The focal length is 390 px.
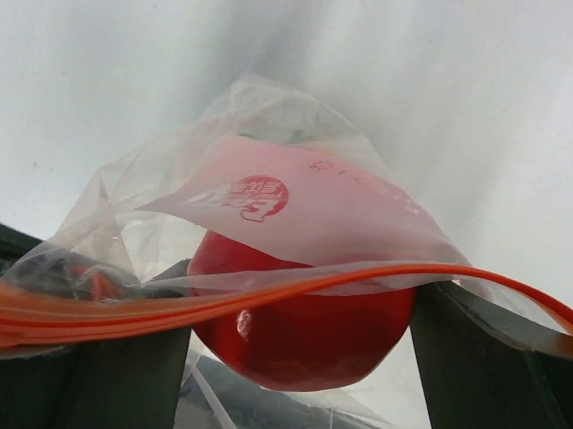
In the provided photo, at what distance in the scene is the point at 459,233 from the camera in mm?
284

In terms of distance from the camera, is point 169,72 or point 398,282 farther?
point 169,72

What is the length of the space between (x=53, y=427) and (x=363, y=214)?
0.087 meters

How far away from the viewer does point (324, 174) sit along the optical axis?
12.9cm

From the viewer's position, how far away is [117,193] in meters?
0.321

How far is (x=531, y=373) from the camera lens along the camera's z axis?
65 mm

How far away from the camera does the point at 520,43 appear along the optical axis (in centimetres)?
27.2

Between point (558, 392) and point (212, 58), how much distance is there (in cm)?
30.4

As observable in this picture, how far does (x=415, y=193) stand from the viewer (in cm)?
28.8

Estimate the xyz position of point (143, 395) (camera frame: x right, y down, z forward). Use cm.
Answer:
(-3.7, 4.7, 10.2)

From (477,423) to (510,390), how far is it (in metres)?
0.020

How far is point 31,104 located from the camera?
33.0cm

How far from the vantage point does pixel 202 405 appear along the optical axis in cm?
32.5

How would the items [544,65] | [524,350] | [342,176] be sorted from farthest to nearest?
[544,65] → [342,176] → [524,350]

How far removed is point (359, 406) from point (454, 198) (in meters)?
0.180

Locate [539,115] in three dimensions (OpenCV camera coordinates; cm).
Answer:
(18.1, -7.1, 27.2)

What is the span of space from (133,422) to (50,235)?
290 millimetres

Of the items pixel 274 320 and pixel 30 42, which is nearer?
pixel 274 320

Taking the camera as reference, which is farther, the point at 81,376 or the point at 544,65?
the point at 544,65

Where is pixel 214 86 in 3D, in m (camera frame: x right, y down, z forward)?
(-0.055, -0.099, 0.305)

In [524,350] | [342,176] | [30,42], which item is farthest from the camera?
[30,42]

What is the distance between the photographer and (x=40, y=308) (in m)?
0.089

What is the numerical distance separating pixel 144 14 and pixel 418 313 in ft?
0.995
